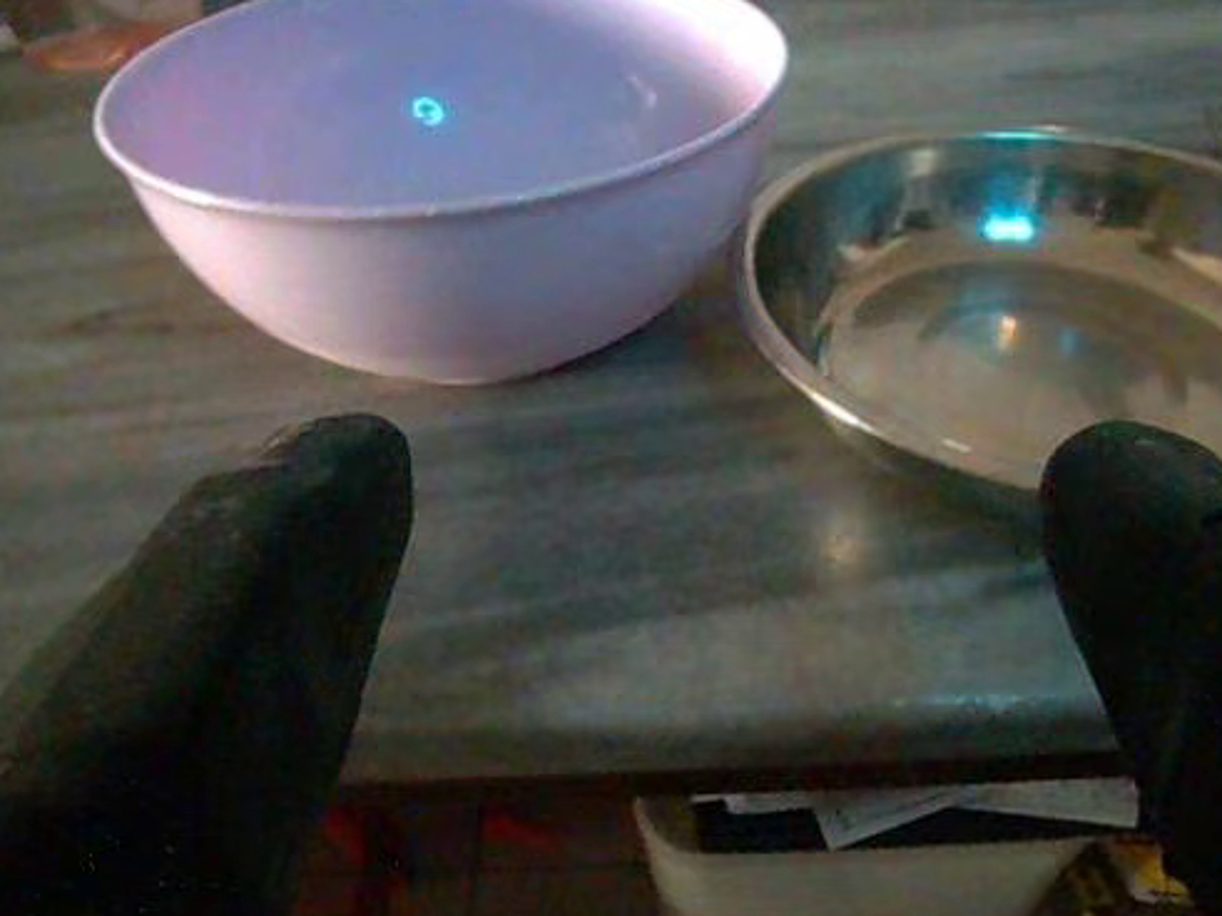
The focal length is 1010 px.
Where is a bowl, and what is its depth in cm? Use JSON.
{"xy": [439, 172], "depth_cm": 27.3}
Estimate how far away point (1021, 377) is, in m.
0.23
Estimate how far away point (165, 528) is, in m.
0.07
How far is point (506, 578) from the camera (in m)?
0.19
